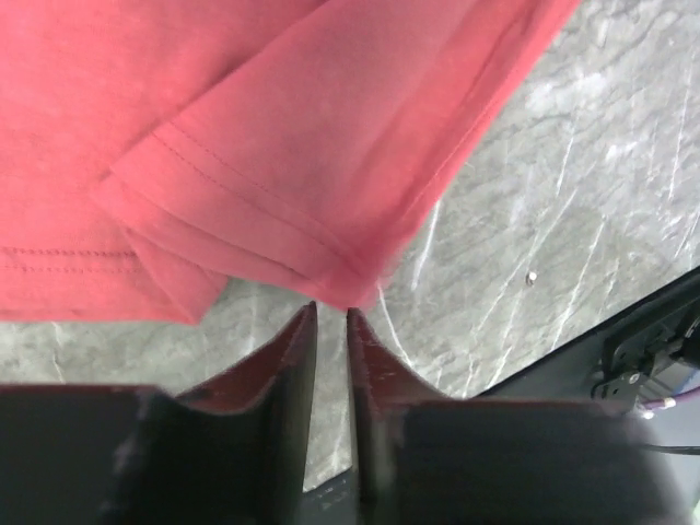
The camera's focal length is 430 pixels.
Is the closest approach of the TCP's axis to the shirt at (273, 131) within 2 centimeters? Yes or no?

No

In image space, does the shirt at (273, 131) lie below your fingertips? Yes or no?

No

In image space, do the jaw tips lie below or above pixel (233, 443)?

Above

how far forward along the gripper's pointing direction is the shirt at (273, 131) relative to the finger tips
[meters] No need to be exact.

0.04 meters

